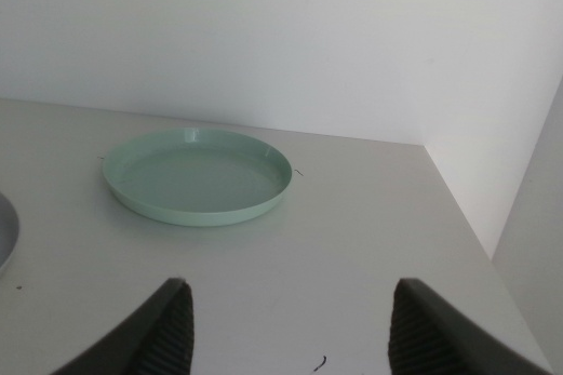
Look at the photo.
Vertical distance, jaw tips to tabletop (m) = 0.16
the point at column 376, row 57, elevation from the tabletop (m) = 0.11
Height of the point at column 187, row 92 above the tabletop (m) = 0.03
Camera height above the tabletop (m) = 0.24
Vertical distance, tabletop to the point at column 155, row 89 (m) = 0.03
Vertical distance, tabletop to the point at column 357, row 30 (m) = 0.14
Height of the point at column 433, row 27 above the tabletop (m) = 0.15
